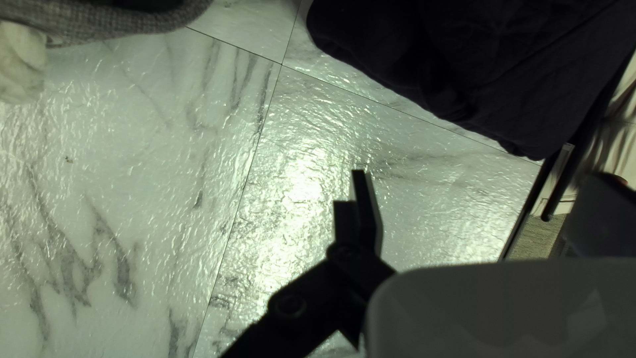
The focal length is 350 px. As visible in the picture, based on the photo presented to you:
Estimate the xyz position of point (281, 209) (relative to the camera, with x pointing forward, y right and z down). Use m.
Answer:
(0.285, -0.030, 0.017)

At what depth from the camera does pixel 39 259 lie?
22.8 centimetres

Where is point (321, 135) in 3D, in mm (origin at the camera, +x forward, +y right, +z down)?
(277, 3, -41)

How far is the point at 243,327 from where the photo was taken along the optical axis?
31.0 centimetres

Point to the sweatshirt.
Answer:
(517, 66)

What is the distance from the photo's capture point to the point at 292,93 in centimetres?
25.7

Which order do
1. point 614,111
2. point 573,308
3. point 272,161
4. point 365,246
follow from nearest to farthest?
1. point 573,308
2. point 365,246
3. point 272,161
4. point 614,111

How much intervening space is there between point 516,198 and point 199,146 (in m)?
0.337

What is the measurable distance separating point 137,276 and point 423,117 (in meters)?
0.260

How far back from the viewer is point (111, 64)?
20.9 cm

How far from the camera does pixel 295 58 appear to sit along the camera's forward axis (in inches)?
9.84

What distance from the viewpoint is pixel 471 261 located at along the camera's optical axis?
1.287ft

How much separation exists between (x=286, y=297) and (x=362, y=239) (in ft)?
0.095

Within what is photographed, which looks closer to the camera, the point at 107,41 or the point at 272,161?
the point at 107,41

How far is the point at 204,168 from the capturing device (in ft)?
0.822

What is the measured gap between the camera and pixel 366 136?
29.3cm

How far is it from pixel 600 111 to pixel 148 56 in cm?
44.0

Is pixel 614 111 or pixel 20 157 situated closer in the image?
pixel 20 157
